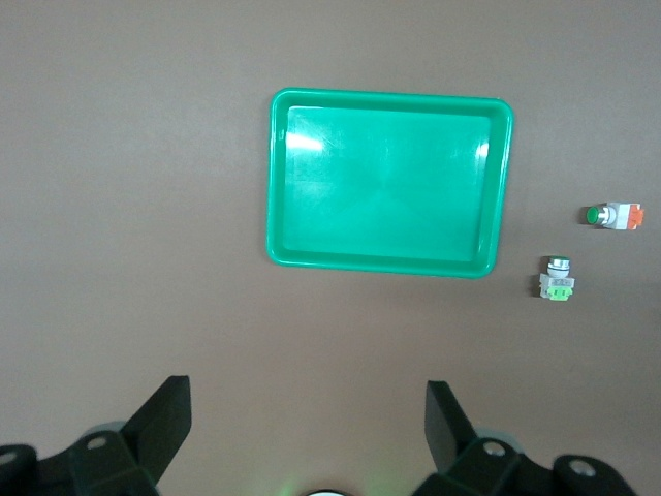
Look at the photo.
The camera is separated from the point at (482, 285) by 616 mm.
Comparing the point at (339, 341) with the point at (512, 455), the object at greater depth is the point at (339, 341).
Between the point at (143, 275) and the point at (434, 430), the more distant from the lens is the point at (143, 275).
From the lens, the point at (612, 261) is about 603 mm away.
